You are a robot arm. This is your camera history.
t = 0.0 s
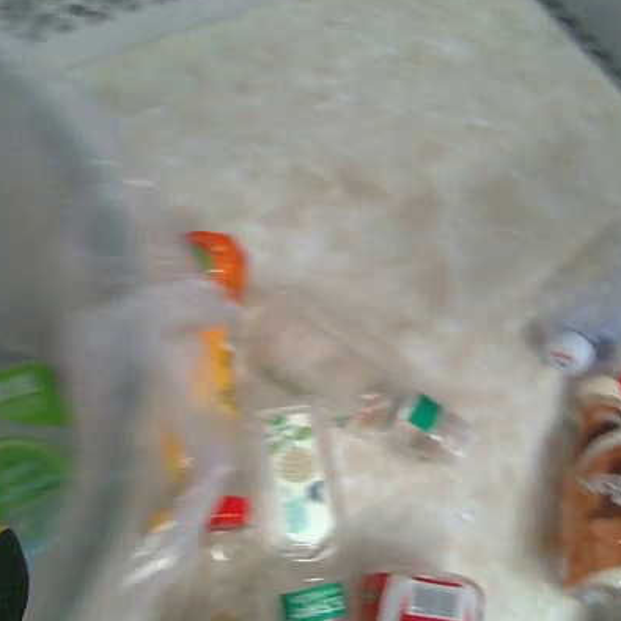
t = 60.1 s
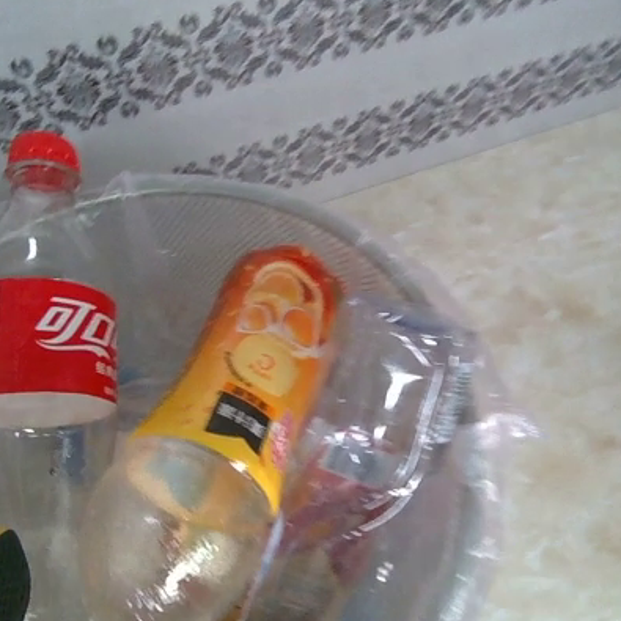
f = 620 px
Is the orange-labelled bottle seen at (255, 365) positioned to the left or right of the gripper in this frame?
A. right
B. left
B
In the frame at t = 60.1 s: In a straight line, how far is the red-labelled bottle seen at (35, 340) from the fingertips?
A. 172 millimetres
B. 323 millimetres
A
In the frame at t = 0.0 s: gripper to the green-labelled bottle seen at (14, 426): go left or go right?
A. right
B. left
B
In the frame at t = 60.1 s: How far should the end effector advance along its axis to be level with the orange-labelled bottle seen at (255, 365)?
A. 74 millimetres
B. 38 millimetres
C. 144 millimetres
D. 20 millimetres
C
